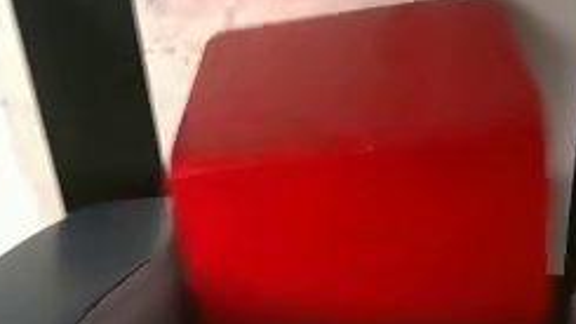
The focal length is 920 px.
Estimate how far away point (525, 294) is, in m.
0.098
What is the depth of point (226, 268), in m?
0.102
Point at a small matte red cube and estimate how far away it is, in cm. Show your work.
Pixel: (363, 174)
Edge pixels: (175, 224), (546, 202)
Apparent size = sqrt((546 - 175)^2 + (224 - 202)^2) = 372 px
Physical size: about 3.8 cm
Depth = focal length * physical size / apparent size = 920 * 3.8 / 372 = 9.4 cm
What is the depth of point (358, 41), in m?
0.115
